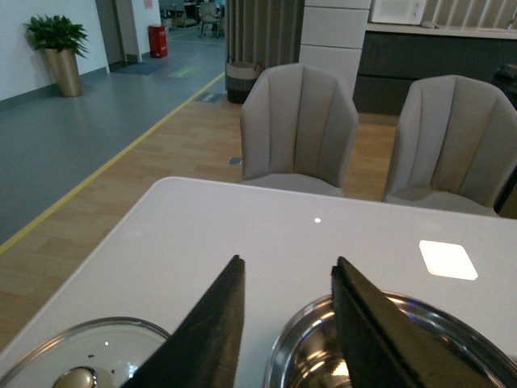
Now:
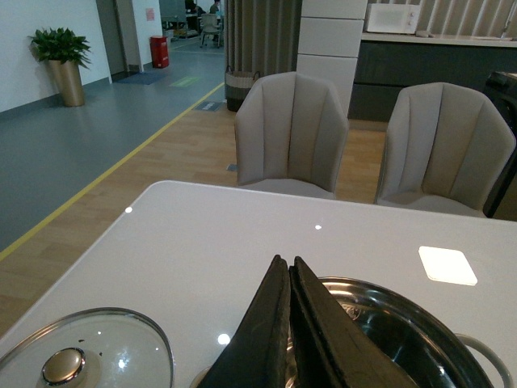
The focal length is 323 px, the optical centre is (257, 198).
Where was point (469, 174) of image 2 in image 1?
[481, 170]
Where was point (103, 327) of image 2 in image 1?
[113, 339]
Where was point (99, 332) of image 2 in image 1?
[107, 343]
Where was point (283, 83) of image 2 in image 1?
[290, 75]
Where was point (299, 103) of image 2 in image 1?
[306, 95]
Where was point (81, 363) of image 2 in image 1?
[93, 383]
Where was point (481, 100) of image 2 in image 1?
[495, 94]
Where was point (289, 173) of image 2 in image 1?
[295, 168]
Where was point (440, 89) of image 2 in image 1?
[453, 82]
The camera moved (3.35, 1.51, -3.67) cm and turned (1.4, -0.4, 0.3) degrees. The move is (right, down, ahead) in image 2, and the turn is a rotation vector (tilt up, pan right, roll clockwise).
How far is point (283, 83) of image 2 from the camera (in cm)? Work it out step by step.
In image 1: (290, 75)
Lens distortion: small
Without the rotation = (290, 75) rotated by (-1.4, 0.4, -0.3) degrees = (291, 84)
Parallax in x = 291 − 283 = 8 px, too small to triangulate
Depth by eye ≈ 140.5 cm
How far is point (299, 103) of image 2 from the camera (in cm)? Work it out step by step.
In image 1: (306, 95)
Lens distortion: small
Without the rotation = (306, 95) rotated by (-1.4, 0.4, -0.3) degrees = (307, 103)
Parallax in x = 307 − 299 = 8 px, too small to triangulate
Depth by eye ≈ 141.4 cm
